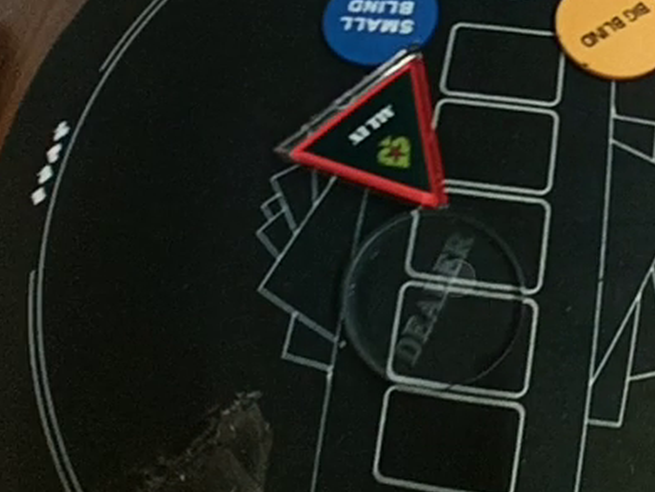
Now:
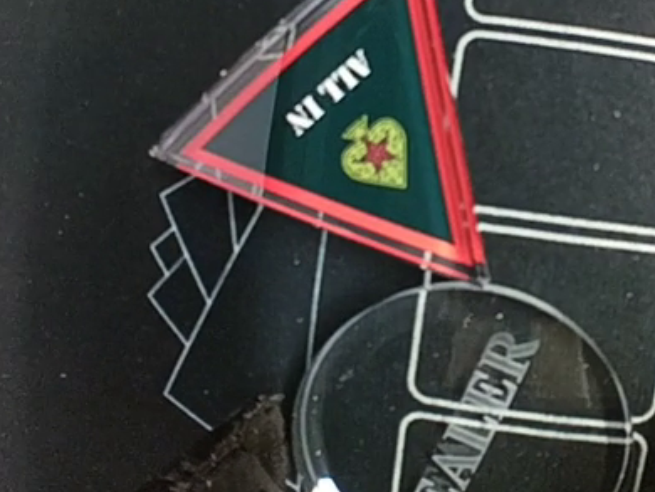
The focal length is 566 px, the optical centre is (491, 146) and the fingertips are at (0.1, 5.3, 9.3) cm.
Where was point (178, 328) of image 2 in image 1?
[276, 248]
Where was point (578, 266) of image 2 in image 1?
[495, 208]
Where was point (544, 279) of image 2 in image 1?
[478, 213]
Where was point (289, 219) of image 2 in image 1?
[350, 182]
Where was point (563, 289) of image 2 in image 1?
[487, 218]
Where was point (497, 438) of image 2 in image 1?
[452, 294]
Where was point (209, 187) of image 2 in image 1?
[303, 171]
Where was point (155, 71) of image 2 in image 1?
[271, 115]
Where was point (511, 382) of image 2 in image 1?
[459, 258]
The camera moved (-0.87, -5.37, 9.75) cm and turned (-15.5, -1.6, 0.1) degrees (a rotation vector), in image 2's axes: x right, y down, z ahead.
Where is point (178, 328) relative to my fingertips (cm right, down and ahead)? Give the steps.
Match in image 1: (276, 248)
Lens distortion: large, but it mostly cancels out here
With the camera's turn undone = (276, 248) rotated by (15.5, 1.6, -0.1) degrees = (296, 94)
Parallax in y = 94 - 328 = -234 px
Pixels from centre = 94 - 146 = -52 px
Depth = (focal length * move down - pixels from centre * move ahead) / parallax = (566 * (-5.37) - (-52) * 9.75) / (-234) = (-3039.42 - (-507)) / (-234) = -2532.42 / (-234) = 10.8 cm
Right of the camera ≈ -6.9 cm
Down from the camera ≈ 4.0 cm
Offset = (right, down, depth) - fingertips = (-6.9, 4.0, 10.8) - (0.1, 5.3, 9.3) = (-7.0, -1.3, 1.5) cm
Between the fingers? no
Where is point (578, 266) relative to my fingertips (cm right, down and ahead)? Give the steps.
Match in image 1: (495, 208)
Lens distortion: small
With the camera's turn undone = (495, 208) rotated by (15.5, 1.6, -0.1) degrees = (511, 54)
Parallax in y = 54 - 266 = -212 px
Pixels from centre = 54 - 146 = -92 px
Depth = (focal length * move down - pixels from centre * move ahead) / parallax = (566 * (-5.37) - (-92) * 9.75) / (-212) = (-3039.42 - (-897)) / (-212) = -2142.42 / (-212) = 10.1 cm
Right of the camera = (x - centre x) * depth / focal length = (578 - 491) * 10.1 / 566 = 1.6 cm
Down from the camera = (y - centre y) * depth / focal length = (266 - 146) * 10.1 / 566 = 2.1 cm
Offset = (right, down, depth) - fingertips = (1.6, 2.1, 10.1) - (0.1, 5.3, 9.3) = (1.5, -3.2, 0.8) cm
Between the fingers? no
